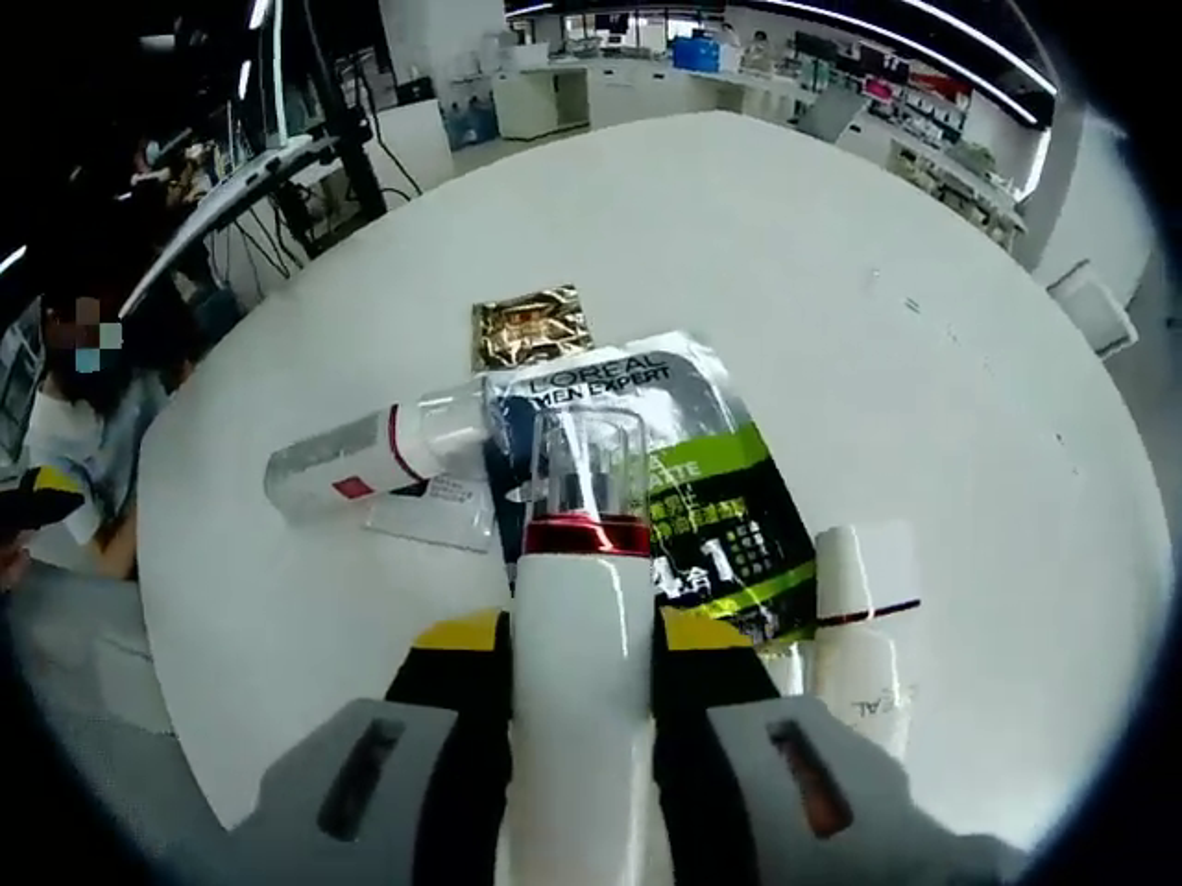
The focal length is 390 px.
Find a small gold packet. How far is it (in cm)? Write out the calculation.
Position in the image: (536, 327)
Edges: (473, 341), (584, 316)
Span in the image = √((584 − 473)² + (341 − 316)²) = 114 px
Physical span ≈ 6.4 cm
Depth = focal length × physical span ÷ span in the image = 390 × 6.4 ÷ 114 = 21.9 cm
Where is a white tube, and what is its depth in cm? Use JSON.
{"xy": [564, 610], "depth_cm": 8.8}
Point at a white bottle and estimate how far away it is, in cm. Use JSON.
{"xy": [403, 443], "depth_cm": 13.7}
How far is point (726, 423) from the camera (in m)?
0.163
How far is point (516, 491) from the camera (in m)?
0.155
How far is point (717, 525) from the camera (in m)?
0.140
